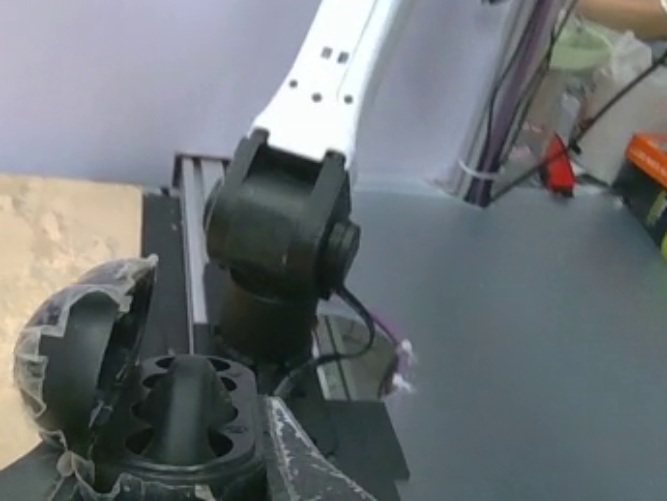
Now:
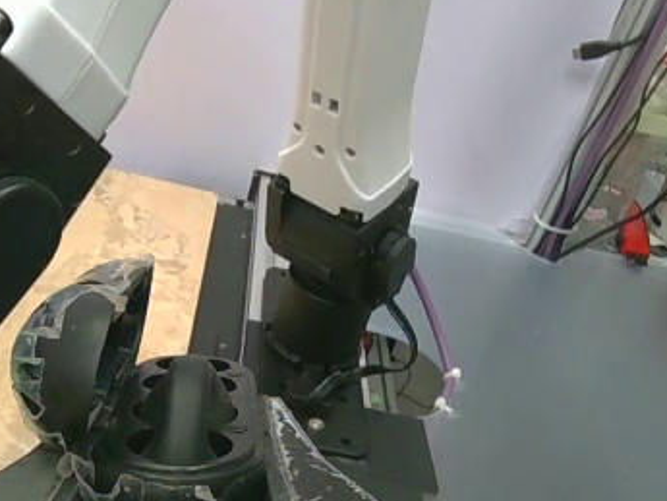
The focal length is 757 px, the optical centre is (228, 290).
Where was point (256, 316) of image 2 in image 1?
[201, 318]
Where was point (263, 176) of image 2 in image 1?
[185, 159]
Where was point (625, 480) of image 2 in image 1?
[584, 429]
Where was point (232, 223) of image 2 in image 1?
[161, 215]
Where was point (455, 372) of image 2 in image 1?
[405, 344]
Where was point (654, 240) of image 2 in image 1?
[577, 170]
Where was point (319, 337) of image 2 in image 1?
[269, 337]
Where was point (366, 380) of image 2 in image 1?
[322, 369]
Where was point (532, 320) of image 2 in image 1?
[473, 274]
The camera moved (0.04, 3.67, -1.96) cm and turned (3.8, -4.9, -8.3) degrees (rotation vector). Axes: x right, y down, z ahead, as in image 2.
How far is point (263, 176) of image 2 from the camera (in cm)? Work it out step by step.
Same point in image 1: (185, 159)
Lens distortion: small
With the camera's turn undone = (185, 159) rotated by (-3.8, 4.9, 8.3) degrees = (265, 210)
Shift in y = 210 - 176 = 34 px
Pixels from centre = 210 - 290 = -80 px
Depth = (focal length * move down - pixels from centre * move ahead) / shift = (757 * 3.67 - (-80) * (-1.96)) / 34 = (2778.19 - 156.8) / 34 = 2621.39 / 34 = 77.1 cm
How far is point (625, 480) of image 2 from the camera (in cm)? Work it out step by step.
Same point in image 1: (584, 429)
Lens distortion: small
With the camera's turn undone = (584, 429) rotated by (-3.8, 4.9, 8.3) degrees = (644, 547)
Shift in y = 547 - 480 = 67 px
Pixels from centre = 547 - 290 = 257 px
Depth = (focal length * move down - pixels from centre * move ahead) / shift = (757 * 3.67 - 257 * (-1.96)) / 67 = (2778.19 - (-503.72)) / 67 = 3281.91 / 67 = 49.0 cm
